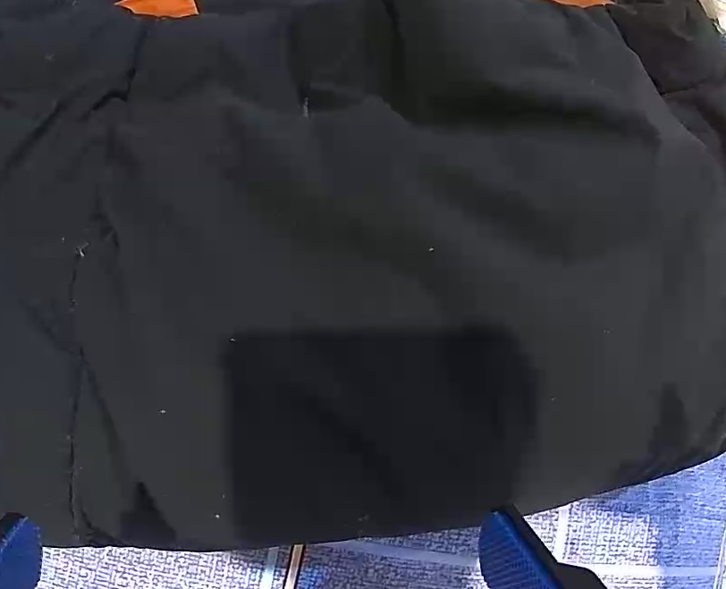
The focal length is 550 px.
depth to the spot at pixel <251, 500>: 17 centimeters.
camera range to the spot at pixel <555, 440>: 18 centimeters.
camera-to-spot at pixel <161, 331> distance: 17 centimeters.
